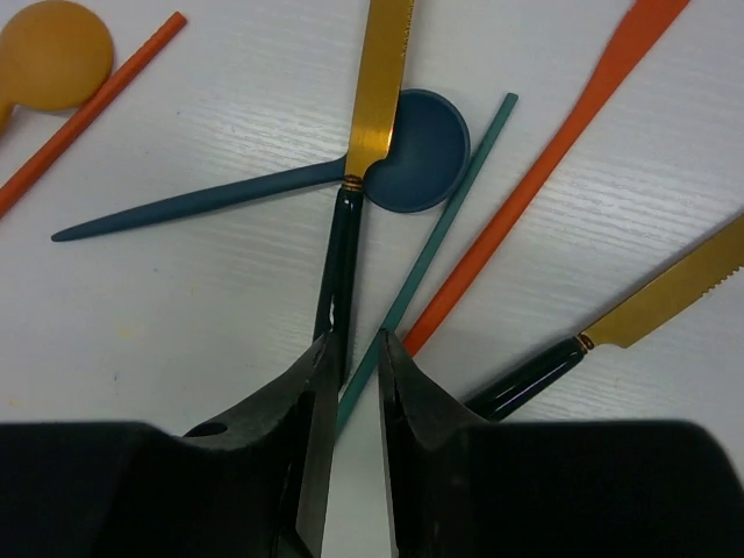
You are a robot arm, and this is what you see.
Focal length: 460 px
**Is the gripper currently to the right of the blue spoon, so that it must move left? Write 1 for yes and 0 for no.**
0

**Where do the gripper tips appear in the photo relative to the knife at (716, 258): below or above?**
below

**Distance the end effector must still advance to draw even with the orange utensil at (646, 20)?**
about 0.083m

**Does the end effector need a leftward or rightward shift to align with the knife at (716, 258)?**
right

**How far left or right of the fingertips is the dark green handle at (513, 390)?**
right by 0.057m

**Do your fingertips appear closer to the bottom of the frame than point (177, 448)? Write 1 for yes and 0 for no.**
0

